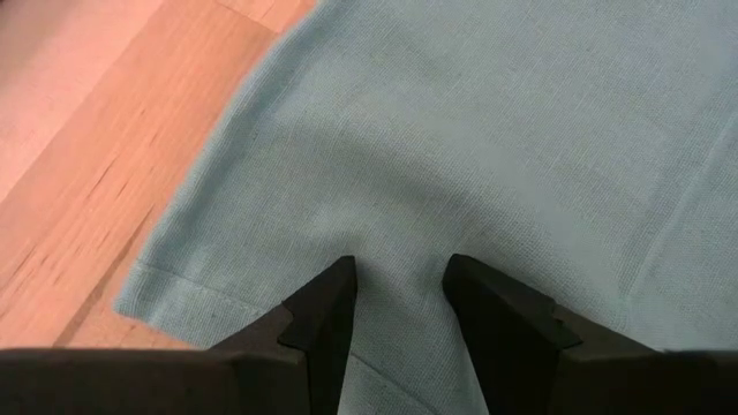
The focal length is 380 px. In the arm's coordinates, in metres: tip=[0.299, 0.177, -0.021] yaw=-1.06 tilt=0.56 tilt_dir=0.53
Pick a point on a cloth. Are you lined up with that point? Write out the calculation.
Cloth: pixel (496, 130)
Spot straight below the gripper: (406, 276)
Offset right in the image ≈ 0.026 m
Offset up in the image ≈ 0.040 m
Image right, in the arm's axes = (cos(yaw), sin(yaw)) = (cos(-1.06), sin(-1.06)) = (0.489, -0.872)
Image up, in the arm's axes = (-sin(yaw), cos(yaw)) = (0.872, 0.489)
Move = offset right · image right + offset up · image up = 0.026 · (0.489, -0.872) + 0.040 · (0.872, 0.489) = (0.048, -0.003) m
Target = tip + move = (0.299, 0.177) + (0.048, -0.003) = (0.347, 0.174) m
Length of the move = √(0.048² + (-0.003)²) = 0.048 m
Lined up (within 0.02 m)? 0.048 ≥ 0.02, so no
